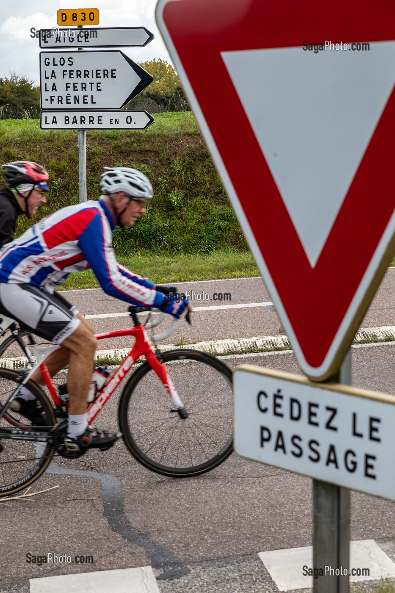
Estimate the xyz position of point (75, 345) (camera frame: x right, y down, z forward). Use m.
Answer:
(-0.75, 0.30, 3.85)

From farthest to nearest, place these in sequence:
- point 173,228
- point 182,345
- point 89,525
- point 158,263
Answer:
point 173,228 → point 158,263 → point 182,345 → point 89,525

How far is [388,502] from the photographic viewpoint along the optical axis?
3.91 metres

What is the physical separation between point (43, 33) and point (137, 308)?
5105mm

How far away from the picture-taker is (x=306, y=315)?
1.29m

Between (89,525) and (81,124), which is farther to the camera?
(81,124)

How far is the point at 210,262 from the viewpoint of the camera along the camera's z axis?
45.4ft

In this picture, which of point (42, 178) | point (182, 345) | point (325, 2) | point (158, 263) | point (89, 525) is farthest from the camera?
point (158, 263)

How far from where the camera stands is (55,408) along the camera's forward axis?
4133mm

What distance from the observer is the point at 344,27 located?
1.11m

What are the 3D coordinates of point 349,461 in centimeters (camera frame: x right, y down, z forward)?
(30, 33, 126)

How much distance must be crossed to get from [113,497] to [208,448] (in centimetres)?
74

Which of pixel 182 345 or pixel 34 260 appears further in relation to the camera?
pixel 182 345

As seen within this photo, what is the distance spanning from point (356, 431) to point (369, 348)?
240 inches

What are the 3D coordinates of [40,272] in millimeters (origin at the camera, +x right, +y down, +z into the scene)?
(-966, -150, 3879)

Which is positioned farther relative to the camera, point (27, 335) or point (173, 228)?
point (173, 228)

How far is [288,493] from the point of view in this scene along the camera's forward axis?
3.99 meters

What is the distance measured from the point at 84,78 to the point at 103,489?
549 cm

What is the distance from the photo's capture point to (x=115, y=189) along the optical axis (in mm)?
3842

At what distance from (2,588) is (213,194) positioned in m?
15.4

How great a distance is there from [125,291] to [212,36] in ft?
8.67

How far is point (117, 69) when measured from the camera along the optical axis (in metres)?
7.68

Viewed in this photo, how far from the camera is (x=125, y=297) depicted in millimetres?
3883
